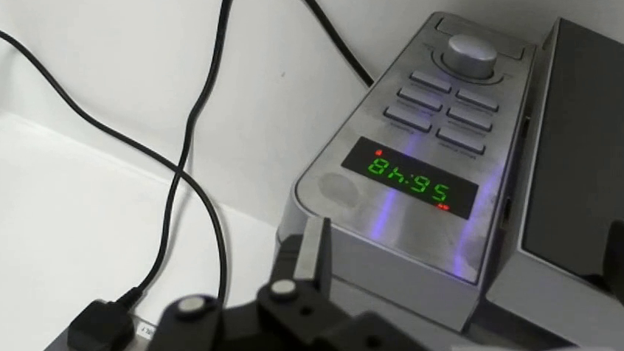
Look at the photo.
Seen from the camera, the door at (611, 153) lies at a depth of 0.21 metres.
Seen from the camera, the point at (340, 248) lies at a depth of 0.18 metres.
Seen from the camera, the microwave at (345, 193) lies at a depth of 0.19 metres.
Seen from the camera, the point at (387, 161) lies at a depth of 0.21 metres.
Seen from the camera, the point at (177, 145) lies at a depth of 0.59 metres.
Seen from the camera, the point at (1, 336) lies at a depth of 0.48 metres.
